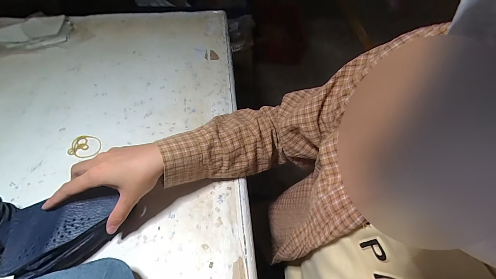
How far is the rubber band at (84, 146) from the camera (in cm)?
41.4
